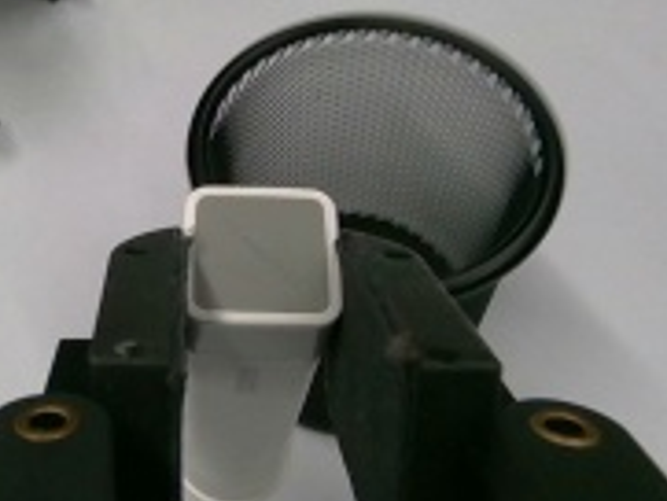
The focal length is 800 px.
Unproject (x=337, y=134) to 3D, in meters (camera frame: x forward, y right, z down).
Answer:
(0.240, 0.000, -0.034)

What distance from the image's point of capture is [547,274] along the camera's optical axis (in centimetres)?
29.5

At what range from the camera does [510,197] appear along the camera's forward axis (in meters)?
0.213

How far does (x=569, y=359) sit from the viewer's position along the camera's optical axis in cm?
28.0

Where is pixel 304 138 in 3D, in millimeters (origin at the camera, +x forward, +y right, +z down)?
(237, -9, -33)

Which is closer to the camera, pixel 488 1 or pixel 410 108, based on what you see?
pixel 410 108

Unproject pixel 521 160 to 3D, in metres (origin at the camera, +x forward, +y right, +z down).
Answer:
(0.210, 0.045, -0.022)

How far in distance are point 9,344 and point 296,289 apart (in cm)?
18.4

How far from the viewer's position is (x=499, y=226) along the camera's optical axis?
0.701 ft

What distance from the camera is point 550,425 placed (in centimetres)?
7.6

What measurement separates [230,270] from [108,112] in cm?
22.3

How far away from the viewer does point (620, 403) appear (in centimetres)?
27.3

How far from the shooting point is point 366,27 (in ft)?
0.721

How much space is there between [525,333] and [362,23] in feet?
0.398

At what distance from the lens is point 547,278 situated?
0.294m

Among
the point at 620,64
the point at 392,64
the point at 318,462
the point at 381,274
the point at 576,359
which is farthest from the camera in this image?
the point at 620,64

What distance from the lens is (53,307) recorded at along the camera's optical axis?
275 millimetres

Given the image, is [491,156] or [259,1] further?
[259,1]

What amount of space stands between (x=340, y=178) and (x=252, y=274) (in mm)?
134

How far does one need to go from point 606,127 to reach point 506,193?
0.131m

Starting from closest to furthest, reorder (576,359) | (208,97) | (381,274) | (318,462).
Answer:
(381,274) → (208,97) → (318,462) → (576,359)
